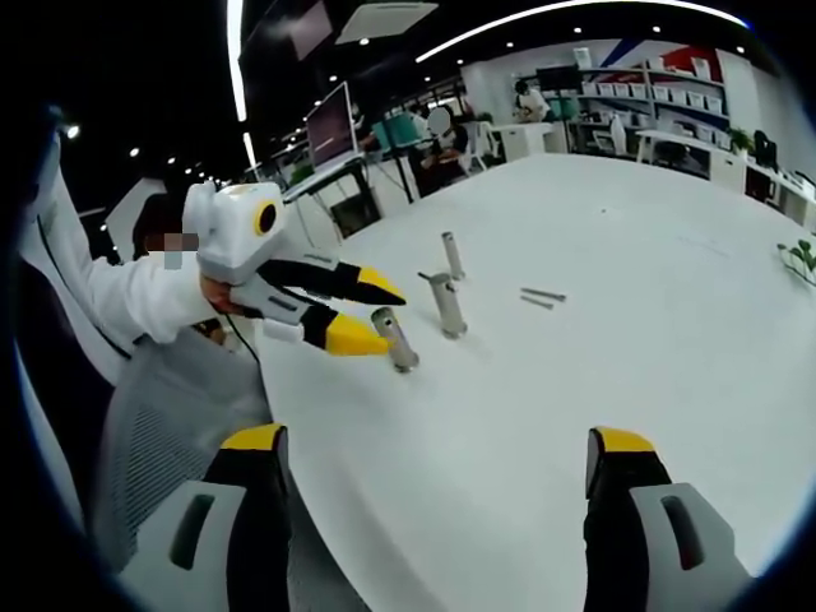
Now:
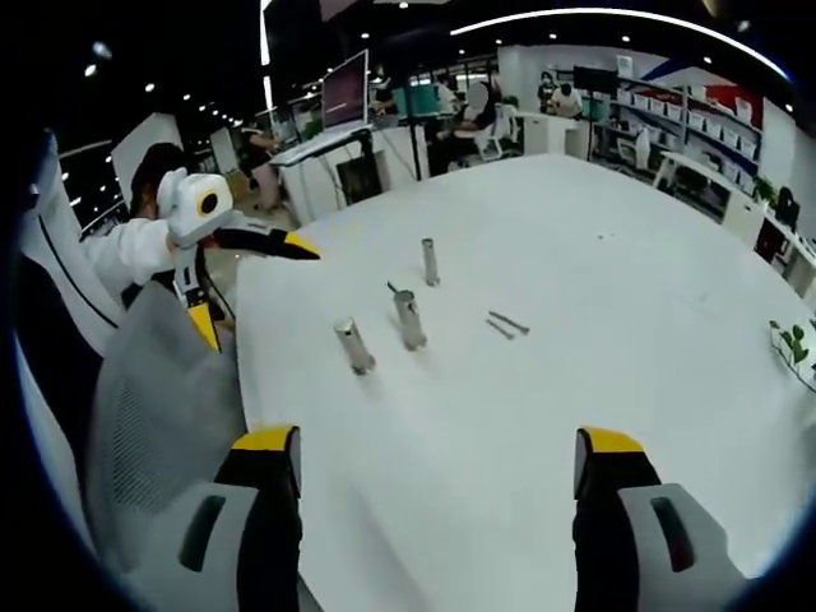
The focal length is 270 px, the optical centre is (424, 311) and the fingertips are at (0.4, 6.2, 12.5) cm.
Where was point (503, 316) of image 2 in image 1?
[535, 290]
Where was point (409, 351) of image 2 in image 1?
[452, 339]
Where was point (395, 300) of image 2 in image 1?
[431, 283]
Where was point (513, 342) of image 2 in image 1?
[552, 311]
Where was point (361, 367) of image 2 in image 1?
[404, 365]
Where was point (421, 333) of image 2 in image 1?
[461, 319]
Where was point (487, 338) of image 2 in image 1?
[526, 312]
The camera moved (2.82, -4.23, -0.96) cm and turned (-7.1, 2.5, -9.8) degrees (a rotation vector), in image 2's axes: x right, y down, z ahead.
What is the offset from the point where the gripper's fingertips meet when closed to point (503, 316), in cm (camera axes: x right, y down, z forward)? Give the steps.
In image 1: (535, 290)
Lens distortion: small
Without the rotation = (535, 290) rotated by (7.1, -2.5, 9.8) degrees = (528, 275)
Parallax in y = 275 - 316 = -41 px
Pixels from centre = 275 - 311 = -36 px
Depth = (focal length * move down - pixels from centre * move ahead) / parallax = (270 * (-4.23) - (-36) * (-0.96)) / (-41) = (-1142.1 - 34.56) / (-41) = -1176.66 / (-41) = 28.7 cm
Right of the camera: about 8.6 cm
Down from the camera: about 0.6 cm
Offset = (right, down, depth) - fingertips = (8.6, 0.6, 28.7) - (0.4, 6.2, 12.5) = (8.2, -5.6, 16.2) cm
Between the fingers? no
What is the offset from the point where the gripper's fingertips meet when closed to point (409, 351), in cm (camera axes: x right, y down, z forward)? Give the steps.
In image 1: (452, 339)
Lens distortion: small
Without the rotation = (452, 339) rotated by (7.1, -2.5, 9.8) degrees = (438, 309)
Parallax in y = 309 - 351 = -42 px
Pixels from centre = 309 - 311 = -2 px
Depth = (focal length * move down - pixels from centre * move ahead) / parallax = (270 * (-4.23) - (-2) * (-0.96)) / (-42) = (-1142.1 - 1.92) / (-42) = -1144.02 / (-42) = 27.2 cm
Right of the camera = (x - centre x) * depth / focal length = (409 - 424) * 27.2 / 270 = -1.5 cm
Down from the camera = (y - centre y) * depth / focal length = (351 - 311) * 27.2 / 270 = 4.0 cm
Offset = (right, down, depth) - fingertips = (-1.5, 4.0, 27.2) - (0.4, 6.2, 12.5) = (-1.9, -2.2, 14.7) cm
Between the fingers? no
